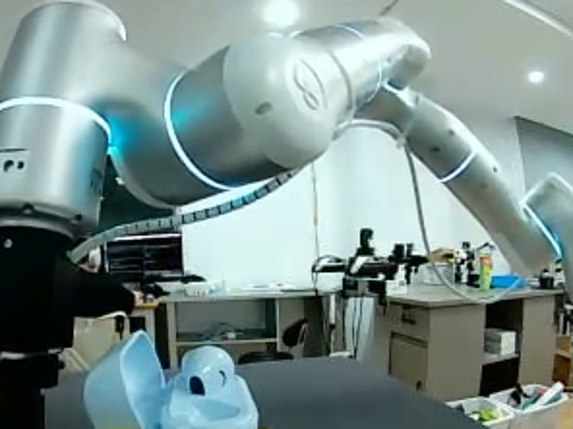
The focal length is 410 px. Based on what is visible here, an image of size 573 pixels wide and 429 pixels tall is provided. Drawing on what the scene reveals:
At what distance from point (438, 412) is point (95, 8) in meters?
0.554

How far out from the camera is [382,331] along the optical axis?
6.888 ft

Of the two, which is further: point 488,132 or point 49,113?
point 488,132

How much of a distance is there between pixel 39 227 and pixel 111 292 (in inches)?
65.04

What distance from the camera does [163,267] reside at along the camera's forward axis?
270.8 centimetres

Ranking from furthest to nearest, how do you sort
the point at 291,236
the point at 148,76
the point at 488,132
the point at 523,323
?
the point at 488,132 > the point at 291,236 > the point at 523,323 > the point at 148,76

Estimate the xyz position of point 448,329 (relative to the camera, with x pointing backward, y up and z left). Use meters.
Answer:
(-1.724, -0.492, -0.762)

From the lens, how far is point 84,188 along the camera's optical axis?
0.794 ft

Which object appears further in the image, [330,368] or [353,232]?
[353,232]

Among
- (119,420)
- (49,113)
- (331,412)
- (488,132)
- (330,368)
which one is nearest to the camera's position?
(119,420)

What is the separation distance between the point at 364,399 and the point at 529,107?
4.074 metres

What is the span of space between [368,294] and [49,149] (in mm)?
2140

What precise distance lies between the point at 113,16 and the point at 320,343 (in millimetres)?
2602

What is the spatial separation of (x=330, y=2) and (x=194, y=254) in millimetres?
1940

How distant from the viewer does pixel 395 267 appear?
202.0 centimetres

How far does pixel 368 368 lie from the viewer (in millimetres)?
660

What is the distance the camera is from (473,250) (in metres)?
2.460

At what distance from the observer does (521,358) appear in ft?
5.942

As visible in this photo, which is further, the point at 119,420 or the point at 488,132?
the point at 488,132

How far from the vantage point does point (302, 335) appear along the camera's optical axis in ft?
6.661

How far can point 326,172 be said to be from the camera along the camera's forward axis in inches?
125.84

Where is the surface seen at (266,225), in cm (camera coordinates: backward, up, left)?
(-302.3, -7.9, 15.0)

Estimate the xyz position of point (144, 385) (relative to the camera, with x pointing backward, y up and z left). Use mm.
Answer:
(-94, -44, 36)
